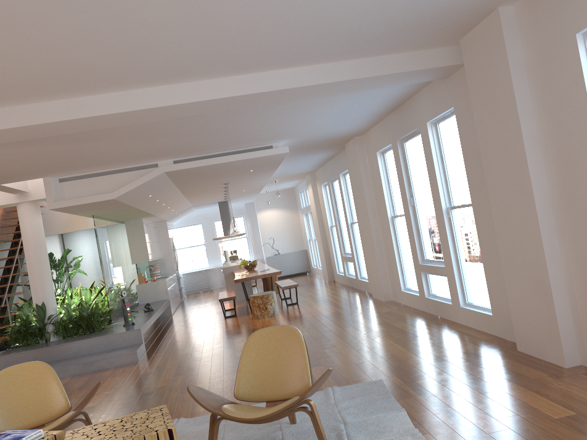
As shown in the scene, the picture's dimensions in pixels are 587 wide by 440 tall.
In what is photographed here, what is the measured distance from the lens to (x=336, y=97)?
5.79 m

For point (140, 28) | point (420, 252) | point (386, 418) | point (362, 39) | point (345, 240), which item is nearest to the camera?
point (140, 28)

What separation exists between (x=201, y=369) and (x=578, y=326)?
402cm

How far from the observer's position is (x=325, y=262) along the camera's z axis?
13.5 m

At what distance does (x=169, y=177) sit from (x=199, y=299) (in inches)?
286

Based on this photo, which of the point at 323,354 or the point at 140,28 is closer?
the point at 140,28

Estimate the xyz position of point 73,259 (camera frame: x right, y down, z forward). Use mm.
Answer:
(-4732, 856, 11817)

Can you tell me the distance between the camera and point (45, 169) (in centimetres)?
690

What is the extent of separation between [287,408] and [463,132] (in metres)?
3.40

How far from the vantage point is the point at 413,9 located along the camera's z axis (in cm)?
391

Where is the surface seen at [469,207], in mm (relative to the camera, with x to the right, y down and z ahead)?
(1838, -132, 5693)

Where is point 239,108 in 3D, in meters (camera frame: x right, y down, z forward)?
(-0.51, -1.06, 5.21)

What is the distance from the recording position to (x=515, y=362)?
4478mm

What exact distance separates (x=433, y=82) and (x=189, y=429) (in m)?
4.19

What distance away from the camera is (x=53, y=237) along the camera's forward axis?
12.7 metres

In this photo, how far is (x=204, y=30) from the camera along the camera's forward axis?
3.62 m

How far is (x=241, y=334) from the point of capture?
8.20m

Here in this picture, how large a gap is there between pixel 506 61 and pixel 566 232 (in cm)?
137

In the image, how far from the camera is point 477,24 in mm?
4510

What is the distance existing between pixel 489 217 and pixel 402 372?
1.67 meters

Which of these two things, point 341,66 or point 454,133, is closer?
point 341,66

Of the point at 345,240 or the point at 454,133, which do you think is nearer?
the point at 454,133

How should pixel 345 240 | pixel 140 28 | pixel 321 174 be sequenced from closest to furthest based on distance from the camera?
pixel 140 28 → pixel 345 240 → pixel 321 174
